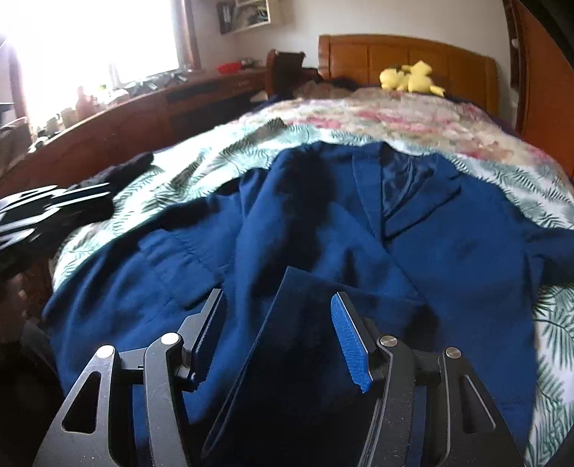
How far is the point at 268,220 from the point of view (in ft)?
0.792

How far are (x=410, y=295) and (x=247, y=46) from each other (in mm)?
2505

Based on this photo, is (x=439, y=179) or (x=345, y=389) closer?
(x=345, y=389)

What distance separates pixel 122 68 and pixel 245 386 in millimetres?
1939

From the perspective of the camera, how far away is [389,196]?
0.322 metres

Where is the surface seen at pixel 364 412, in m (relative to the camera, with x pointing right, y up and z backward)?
(0.048, -0.107, -0.103)

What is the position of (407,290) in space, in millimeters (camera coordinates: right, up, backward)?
(105, -49, -177)

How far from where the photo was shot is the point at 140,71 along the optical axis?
1161mm

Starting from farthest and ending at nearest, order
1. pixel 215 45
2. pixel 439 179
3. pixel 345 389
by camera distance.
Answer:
pixel 215 45 → pixel 439 179 → pixel 345 389

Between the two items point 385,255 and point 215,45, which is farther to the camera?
point 215,45

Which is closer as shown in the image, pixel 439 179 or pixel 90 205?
pixel 90 205

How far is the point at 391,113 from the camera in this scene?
0.906 meters

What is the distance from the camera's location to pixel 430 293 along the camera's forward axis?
17.3 cm

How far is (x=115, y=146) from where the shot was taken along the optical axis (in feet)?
2.853

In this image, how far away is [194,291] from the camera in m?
0.185

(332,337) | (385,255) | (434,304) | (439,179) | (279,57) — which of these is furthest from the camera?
(279,57)

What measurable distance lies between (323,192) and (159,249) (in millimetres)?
234

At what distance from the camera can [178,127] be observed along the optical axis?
1.171 m

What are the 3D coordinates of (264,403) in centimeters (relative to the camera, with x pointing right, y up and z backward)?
(-1.1, -9.2, -10.0)

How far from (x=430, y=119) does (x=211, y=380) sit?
1.214m

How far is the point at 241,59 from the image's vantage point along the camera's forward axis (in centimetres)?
179.5

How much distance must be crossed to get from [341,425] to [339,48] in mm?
2075

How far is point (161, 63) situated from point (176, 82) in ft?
1.500
